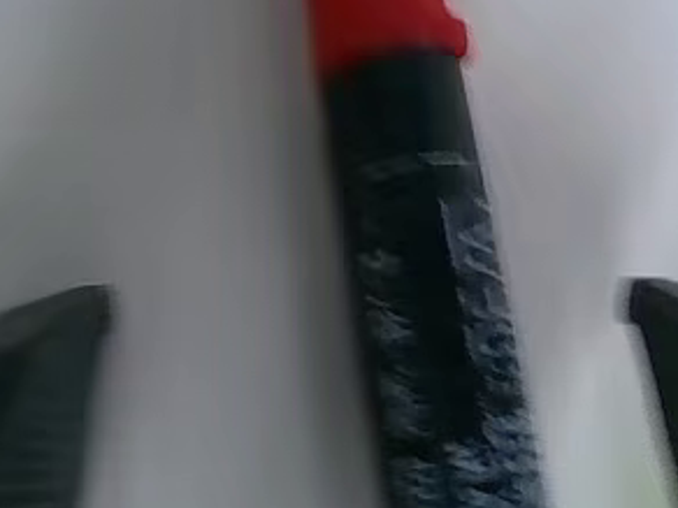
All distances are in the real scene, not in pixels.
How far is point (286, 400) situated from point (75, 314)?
29 millimetres

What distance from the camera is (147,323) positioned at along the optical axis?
10.1 cm

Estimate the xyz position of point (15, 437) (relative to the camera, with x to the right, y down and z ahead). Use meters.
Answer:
(-0.025, 0.014, 0.070)

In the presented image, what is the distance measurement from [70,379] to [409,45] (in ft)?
0.165

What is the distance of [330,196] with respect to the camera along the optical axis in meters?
0.112

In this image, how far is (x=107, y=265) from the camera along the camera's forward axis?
10.1cm

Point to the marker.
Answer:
[426,379]

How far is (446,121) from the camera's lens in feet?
0.329

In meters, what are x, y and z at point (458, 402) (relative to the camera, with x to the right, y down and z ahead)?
(0.012, 0.015, 0.091)

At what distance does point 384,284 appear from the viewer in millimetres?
93

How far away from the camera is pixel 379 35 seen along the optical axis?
10.1 centimetres

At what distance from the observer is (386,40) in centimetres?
10.1

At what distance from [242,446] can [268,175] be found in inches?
1.27

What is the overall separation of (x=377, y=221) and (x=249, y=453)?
0.095ft

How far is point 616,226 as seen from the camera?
4.64 inches
